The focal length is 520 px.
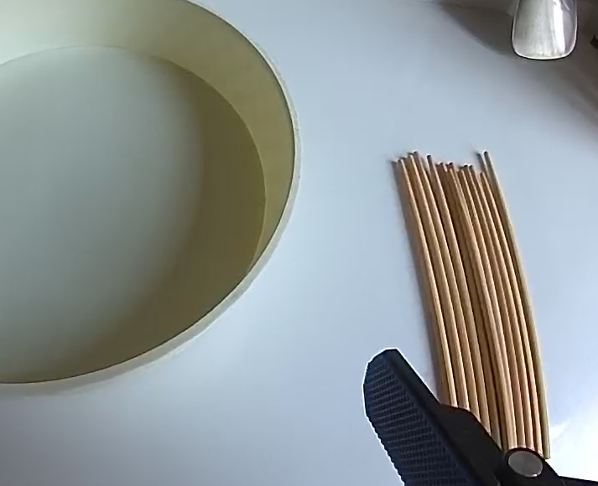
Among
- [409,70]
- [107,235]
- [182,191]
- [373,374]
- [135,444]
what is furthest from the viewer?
[409,70]

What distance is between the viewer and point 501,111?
441mm

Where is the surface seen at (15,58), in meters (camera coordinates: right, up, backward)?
(-0.212, 0.144, -0.334)

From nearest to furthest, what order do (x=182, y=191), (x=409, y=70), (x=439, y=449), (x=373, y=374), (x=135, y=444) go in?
(x=439, y=449) → (x=373, y=374) → (x=135, y=444) → (x=182, y=191) → (x=409, y=70)

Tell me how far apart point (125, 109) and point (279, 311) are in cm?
17.1

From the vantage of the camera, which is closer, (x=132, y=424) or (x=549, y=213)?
(x=132, y=424)

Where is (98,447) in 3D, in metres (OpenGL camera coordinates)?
(-0.103, -0.115, -0.251)

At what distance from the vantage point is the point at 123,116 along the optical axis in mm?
327

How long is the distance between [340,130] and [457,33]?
21.0 centimetres

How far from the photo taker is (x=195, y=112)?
1.116 feet

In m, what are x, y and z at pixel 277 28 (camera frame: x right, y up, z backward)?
(-0.013, 0.191, -0.435)

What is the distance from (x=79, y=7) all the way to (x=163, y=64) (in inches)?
3.07

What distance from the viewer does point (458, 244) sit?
1.174 feet

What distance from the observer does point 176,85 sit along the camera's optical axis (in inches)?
13.72

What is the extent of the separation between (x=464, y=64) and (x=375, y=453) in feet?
1.173

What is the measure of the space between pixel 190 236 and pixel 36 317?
10.0 centimetres

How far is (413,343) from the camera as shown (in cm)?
32.0

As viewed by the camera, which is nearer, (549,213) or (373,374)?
(373,374)

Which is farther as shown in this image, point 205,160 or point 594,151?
point 594,151

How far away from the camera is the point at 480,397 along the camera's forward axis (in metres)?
0.307

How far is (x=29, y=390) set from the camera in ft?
0.609

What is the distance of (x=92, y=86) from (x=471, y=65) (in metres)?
0.349

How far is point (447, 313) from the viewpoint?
330mm
